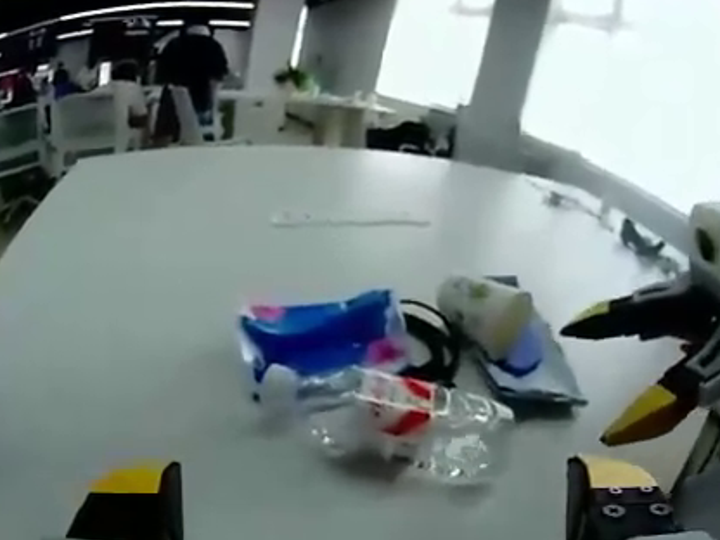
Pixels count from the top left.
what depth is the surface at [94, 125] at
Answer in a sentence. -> Measured from the camera, the surface at [94, 125] is 1.793 m away.
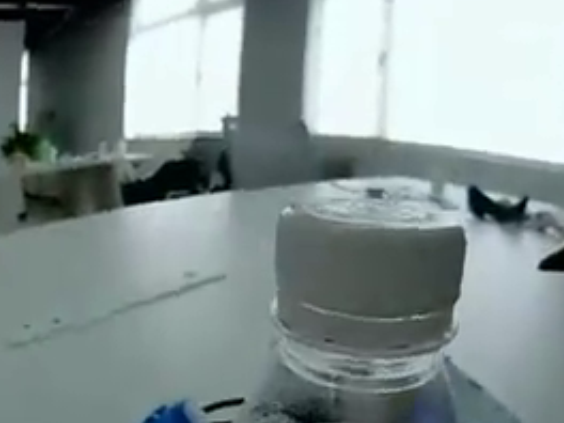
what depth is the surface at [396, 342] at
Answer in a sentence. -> Measured from the camera, the surface at [396, 342] is 0.066 m away.
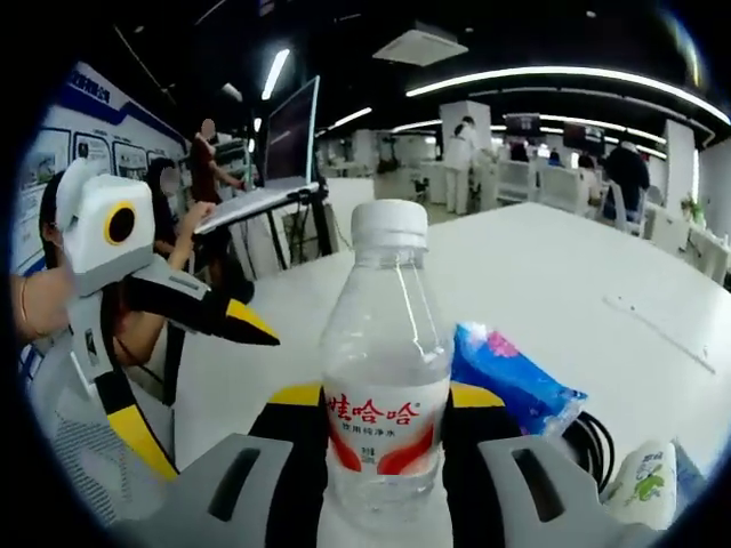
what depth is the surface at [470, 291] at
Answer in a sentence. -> Measured from the camera, the surface at [470, 291] is 0.331 m away.
